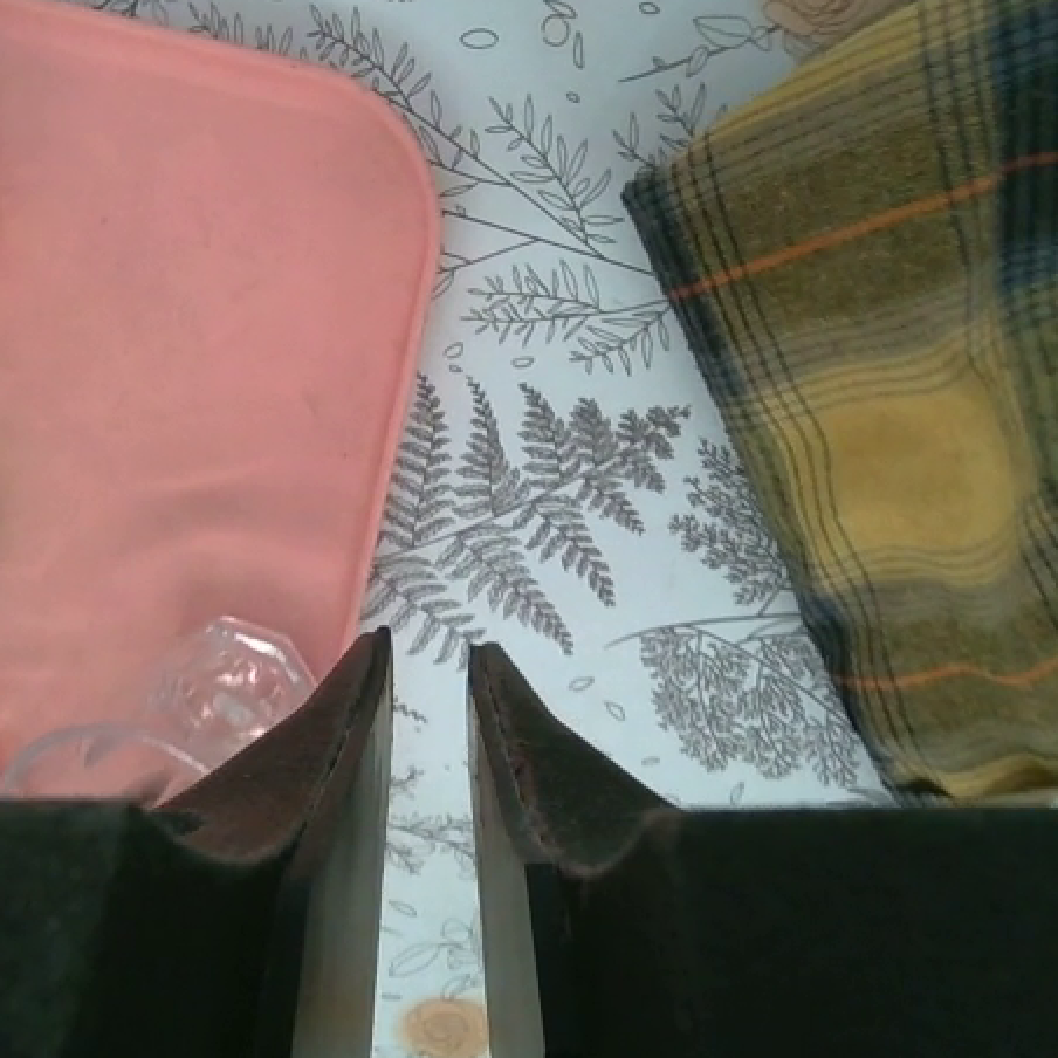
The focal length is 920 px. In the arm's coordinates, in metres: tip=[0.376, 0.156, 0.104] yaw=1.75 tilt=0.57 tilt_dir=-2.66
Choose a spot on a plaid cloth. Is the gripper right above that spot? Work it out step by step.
Plaid cloth: at (951, 406)
Spot straight below the gripper: (500, 501)
Offset right in the image ~ 0.090 m
Offset up in the image ~ 0.036 m
Image right, in the arm's axes = (cos(yaw), sin(yaw)) = (cos(1.75), sin(1.75)) = (-0.178, 0.984)
Image up, in the arm's axes = (-sin(yaw), cos(yaw)) = (-0.984, -0.178)
Move = offset right * image right + offset up * image up = 0.090 * (-0.178, 0.984) + 0.036 * (-0.984, -0.178) = (-0.051, 0.082) m
Target = tip + move = (0.376, 0.156) + (-0.051, 0.082) = (0.325, 0.238) m
Distance to move = sqrt((-0.051)**2 + 0.082**2) = 0.097 m
Lined up (within 0.02 m)? 0.097 >= 0.02, so no
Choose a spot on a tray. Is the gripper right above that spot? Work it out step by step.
Tray: at (155, 265)
Spot straight below the gripper: (500, 501)
Offset right in the image ~ -0.086 m
Offset up in the image ~ 0.057 m
Image right, in the arm's axes = (cos(yaw), sin(yaw)) = (cos(1.75), sin(1.75)) = (-0.178, 0.984)
Image up, in the arm's axes = (-sin(yaw), cos(yaw)) = (-0.984, -0.178)
Move = offset right * image right + offset up * image up = -0.086 * (-0.178, 0.984) + 0.057 * (-0.984, -0.178) = (-0.041, -0.095) m
Target = tip + move = (0.376, 0.156) + (-0.041, -0.095) = (0.335, 0.061) m
Distance to move = sqrt((-0.041)**2 + (-0.095)**2) = 0.103 m
Lined up (within 0.02 m)? 0.103 >= 0.02, so no
